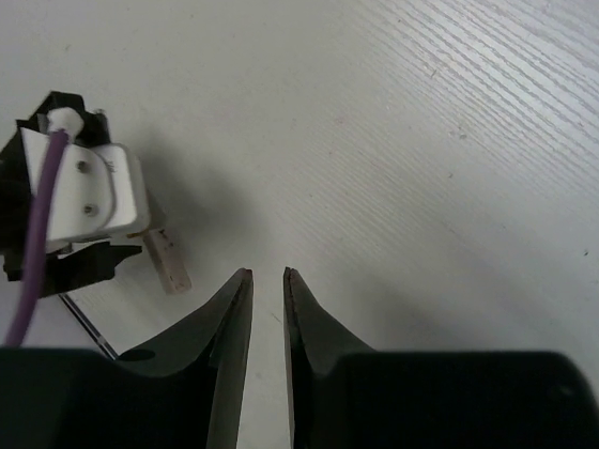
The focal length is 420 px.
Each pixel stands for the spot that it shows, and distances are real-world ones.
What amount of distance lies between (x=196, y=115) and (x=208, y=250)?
0.105 metres

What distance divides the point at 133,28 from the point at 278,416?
33.1 centimetres

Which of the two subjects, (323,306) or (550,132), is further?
(323,306)

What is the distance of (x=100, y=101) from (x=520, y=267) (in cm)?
34.8

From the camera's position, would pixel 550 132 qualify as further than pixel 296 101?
No

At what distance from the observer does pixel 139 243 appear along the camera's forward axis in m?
0.360

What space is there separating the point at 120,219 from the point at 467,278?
0.198m

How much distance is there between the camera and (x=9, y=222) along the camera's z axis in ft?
0.727

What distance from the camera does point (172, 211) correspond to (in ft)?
1.119

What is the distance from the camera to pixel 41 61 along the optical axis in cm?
38.3

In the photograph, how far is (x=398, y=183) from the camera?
26.4cm

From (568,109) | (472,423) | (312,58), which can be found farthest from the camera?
(312,58)

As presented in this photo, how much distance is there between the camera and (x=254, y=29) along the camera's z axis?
0.291 meters

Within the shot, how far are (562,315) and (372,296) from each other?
0.108 metres

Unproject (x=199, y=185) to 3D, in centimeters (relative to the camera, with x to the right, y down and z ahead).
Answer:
(-7.9, -3.1, 32.7)

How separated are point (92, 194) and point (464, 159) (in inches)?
7.90

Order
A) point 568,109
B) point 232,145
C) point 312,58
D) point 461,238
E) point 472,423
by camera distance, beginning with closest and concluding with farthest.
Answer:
point 472,423
point 568,109
point 461,238
point 312,58
point 232,145

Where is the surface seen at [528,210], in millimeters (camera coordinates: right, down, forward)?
(128, -8, 237)

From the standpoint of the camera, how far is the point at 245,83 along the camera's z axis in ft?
0.980

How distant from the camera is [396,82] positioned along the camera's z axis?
257 millimetres

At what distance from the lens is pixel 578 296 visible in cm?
23.3

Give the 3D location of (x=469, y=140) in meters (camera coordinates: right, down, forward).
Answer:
(0.098, -0.048, 0.245)

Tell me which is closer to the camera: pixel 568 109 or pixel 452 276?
pixel 568 109
